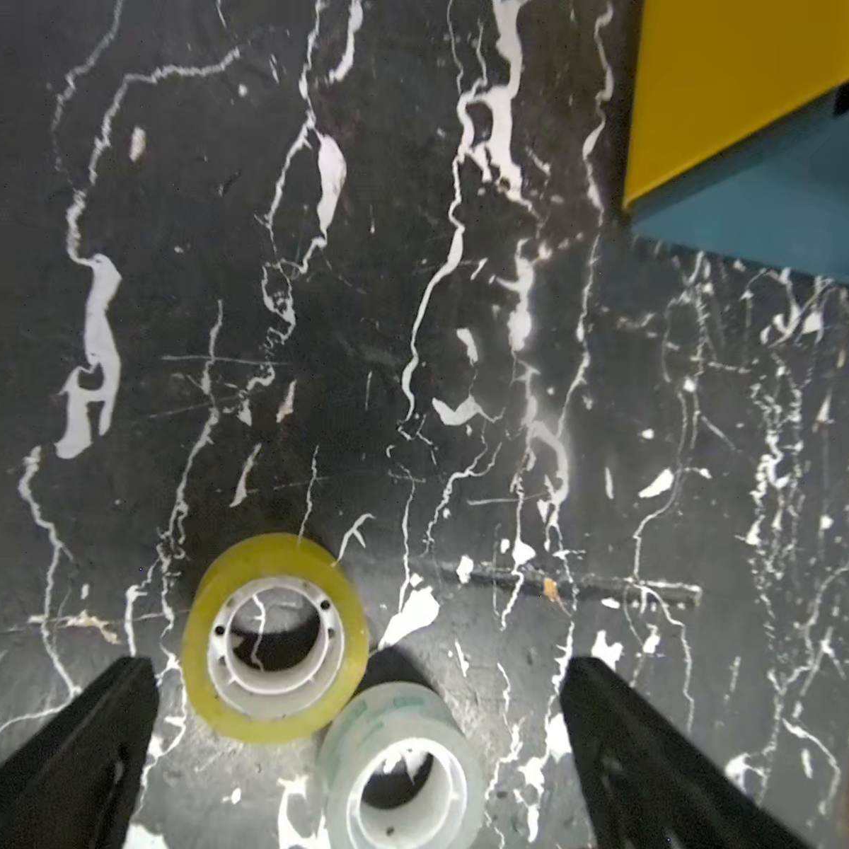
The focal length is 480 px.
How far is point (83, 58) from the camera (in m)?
0.127
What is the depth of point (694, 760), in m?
0.071
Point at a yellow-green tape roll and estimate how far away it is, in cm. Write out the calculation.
Position in the image: (272, 559)
Edges: (184, 638), (367, 638)
Apparent span = 367 - 184 = 183 px
Physical span ≈ 4.7 cm
Distance from the camera = focal length · physical span / apparent span = 480 · 4.7 / 183 = 12.3 cm
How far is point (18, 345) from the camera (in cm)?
12.5
